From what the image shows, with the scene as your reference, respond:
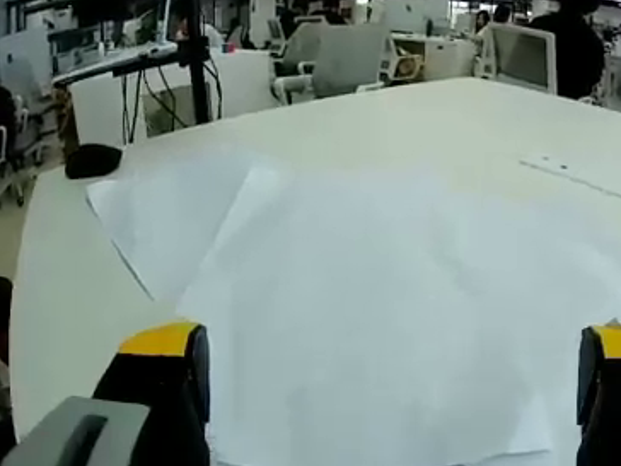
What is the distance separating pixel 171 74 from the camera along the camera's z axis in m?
1.669

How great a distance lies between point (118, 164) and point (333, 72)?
6.230 ft

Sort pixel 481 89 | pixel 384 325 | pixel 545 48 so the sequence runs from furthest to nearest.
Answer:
1. pixel 545 48
2. pixel 481 89
3. pixel 384 325

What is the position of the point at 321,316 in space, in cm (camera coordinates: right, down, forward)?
(0.5, 5.2, 21.9)

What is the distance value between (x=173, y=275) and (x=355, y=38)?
83.74 inches

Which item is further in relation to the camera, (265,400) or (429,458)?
(265,400)

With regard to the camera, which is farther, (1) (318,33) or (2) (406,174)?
(1) (318,33)

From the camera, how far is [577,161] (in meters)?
0.384

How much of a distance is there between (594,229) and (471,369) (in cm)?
20.4

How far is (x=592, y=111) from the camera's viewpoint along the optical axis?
616mm

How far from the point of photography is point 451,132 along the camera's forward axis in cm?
49.8

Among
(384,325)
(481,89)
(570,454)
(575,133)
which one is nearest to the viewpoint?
(570,454)

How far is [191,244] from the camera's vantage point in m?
0.293

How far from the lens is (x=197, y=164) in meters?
0.441

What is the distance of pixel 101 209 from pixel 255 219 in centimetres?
19.0

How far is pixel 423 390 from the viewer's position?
0.545ft

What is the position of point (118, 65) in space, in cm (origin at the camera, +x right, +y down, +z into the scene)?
(-38.7, -28.8, 56.5)

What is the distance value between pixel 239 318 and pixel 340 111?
0.495m

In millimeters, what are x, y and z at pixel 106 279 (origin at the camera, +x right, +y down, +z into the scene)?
(-168, 44, 259)

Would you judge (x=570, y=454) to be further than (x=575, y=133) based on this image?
No

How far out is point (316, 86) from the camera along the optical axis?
2147 mm

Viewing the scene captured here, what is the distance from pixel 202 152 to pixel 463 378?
429mm

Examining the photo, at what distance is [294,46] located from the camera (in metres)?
2.820
